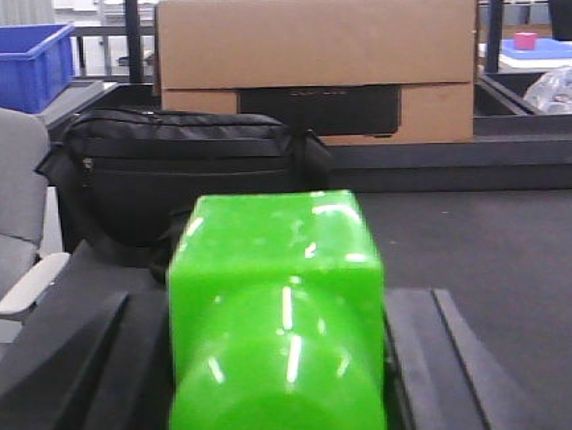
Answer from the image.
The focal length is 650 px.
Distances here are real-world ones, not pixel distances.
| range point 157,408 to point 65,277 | 71 cm |
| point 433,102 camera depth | 93 cm |
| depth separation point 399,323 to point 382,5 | 79 cm |
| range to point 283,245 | 10 cm |
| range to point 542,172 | 95 cm |
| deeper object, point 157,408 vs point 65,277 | point 65,277 |
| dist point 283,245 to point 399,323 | 2 cm |
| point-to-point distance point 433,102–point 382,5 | 16 cm |
